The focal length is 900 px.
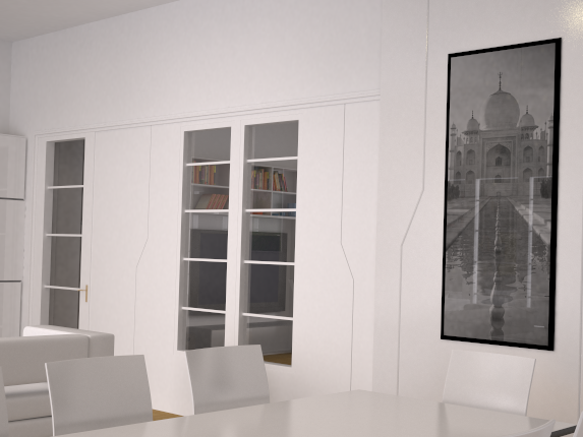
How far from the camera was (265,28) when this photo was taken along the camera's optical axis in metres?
7.05

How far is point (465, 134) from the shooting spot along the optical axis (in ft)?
17.9

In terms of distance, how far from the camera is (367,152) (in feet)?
20.5

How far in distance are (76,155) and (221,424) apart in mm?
6666

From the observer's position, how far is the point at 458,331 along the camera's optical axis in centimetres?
542

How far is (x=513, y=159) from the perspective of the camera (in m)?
5.20

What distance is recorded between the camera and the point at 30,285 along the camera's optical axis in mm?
9329

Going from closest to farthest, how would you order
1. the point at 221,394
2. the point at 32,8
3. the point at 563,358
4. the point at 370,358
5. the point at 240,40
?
the point at 221,394, the point at 563,358, the point at 370,358, the point at 240,40, the point at 32,8

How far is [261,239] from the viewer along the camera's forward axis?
7038 mm

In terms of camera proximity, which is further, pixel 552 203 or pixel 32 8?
pixel 32 8

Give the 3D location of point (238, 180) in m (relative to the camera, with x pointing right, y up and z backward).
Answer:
(-0.41, 0.30, -7.19)

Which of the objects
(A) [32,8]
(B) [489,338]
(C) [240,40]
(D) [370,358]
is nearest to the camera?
(B) [489,338]

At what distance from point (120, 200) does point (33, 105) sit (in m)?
1.87

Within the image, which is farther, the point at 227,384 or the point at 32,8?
the point at 32,8

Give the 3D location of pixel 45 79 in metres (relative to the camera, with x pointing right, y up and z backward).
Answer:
(-2.46, 1.39, -9.34)

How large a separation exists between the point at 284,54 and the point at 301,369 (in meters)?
2.37

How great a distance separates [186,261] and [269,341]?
1185 mm

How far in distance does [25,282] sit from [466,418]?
21.8 feet

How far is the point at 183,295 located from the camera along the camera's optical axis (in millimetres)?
7693

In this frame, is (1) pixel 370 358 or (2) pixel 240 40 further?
(2) pixel 240 40

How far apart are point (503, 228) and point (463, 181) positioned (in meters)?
0.41

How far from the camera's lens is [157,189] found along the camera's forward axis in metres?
7.94

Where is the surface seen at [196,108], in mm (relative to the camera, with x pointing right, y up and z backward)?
(-778, 914, -7601)
